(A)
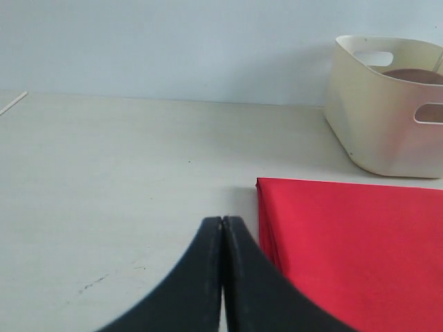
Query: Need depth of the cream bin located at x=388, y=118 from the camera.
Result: 437mm
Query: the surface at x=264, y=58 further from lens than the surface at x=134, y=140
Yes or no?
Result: Yes
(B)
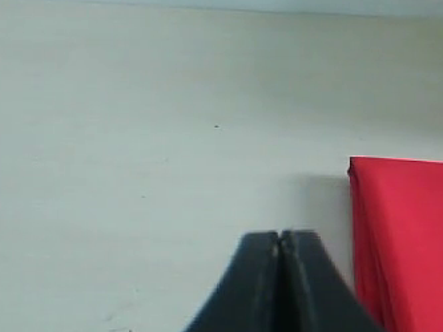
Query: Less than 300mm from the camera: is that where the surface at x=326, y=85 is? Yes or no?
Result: No
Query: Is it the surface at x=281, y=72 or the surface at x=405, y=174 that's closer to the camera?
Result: The surface at x=405, y=174
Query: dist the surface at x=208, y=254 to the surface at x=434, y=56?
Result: 326mm
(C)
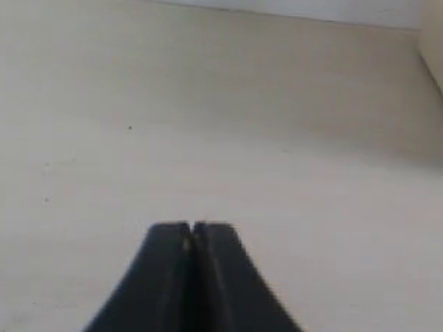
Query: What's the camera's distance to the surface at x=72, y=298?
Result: 369mm
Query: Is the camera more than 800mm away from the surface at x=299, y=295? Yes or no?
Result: No
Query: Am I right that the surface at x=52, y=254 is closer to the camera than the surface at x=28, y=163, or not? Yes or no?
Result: Yes
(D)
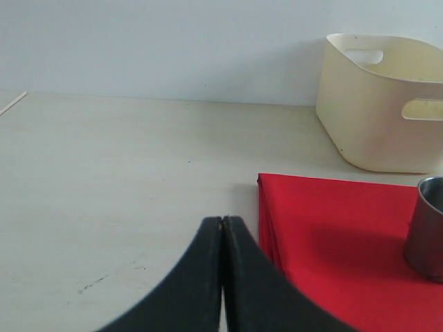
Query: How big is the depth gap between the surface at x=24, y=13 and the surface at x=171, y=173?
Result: 120mm
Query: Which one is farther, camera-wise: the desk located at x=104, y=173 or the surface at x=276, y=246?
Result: The desk located at x=104, y=173
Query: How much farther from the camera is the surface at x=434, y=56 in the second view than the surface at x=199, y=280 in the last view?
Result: 512mm
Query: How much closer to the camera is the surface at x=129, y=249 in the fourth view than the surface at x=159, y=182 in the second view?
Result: 87mm
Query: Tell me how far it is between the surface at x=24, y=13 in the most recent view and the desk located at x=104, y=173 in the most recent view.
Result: 347mm
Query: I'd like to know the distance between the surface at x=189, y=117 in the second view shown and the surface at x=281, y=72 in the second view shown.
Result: 106mm
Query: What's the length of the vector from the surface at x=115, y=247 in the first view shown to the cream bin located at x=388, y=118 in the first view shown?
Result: 361mm
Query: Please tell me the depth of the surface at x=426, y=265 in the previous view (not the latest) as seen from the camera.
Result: 423mm
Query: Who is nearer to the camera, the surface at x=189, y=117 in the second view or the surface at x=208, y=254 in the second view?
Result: The surface at x=208, y=254 in the second view
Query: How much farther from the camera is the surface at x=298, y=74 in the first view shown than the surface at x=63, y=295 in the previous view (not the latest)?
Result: 286mm
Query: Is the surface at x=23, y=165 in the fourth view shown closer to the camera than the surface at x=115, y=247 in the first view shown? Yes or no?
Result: No
